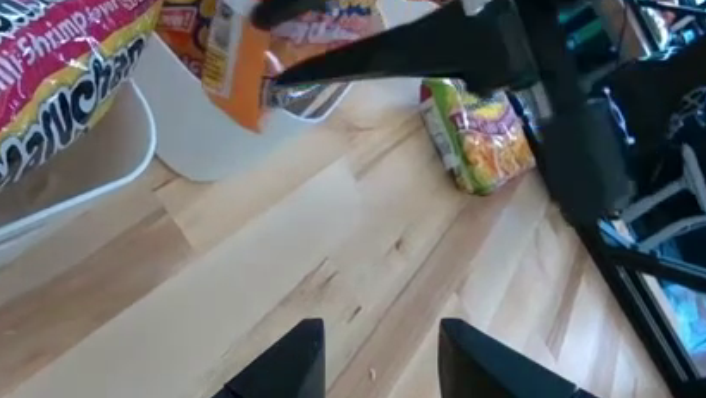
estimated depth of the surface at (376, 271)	36.9 cm
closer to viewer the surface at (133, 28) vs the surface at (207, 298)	the surface at (133, 28)
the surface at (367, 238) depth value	37.7 cm
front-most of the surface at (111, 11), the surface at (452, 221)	the surface at (111, 11)
